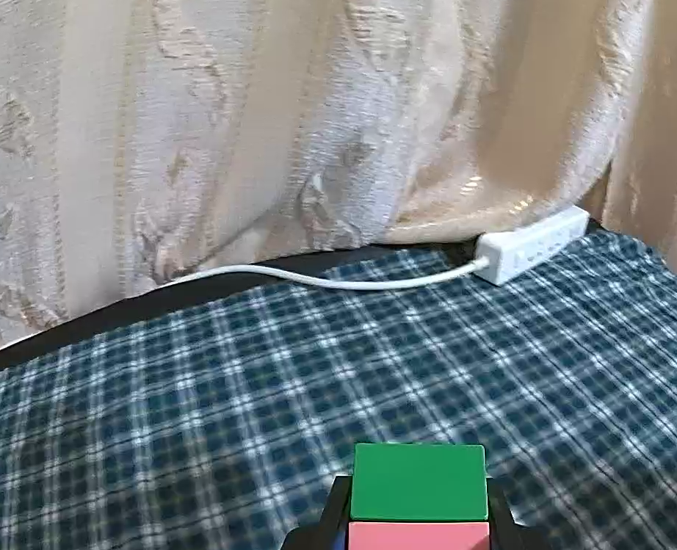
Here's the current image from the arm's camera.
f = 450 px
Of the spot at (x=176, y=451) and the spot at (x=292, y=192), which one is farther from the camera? the spot at (x=292, y=192)
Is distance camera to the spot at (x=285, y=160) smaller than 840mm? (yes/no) yes
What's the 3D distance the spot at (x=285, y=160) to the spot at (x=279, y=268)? 122mm
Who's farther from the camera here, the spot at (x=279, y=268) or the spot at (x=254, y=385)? the spot at (x=279, y=268)
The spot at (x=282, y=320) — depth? 376mm
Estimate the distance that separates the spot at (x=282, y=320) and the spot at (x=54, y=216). 232mm
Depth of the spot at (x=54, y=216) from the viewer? 345mm
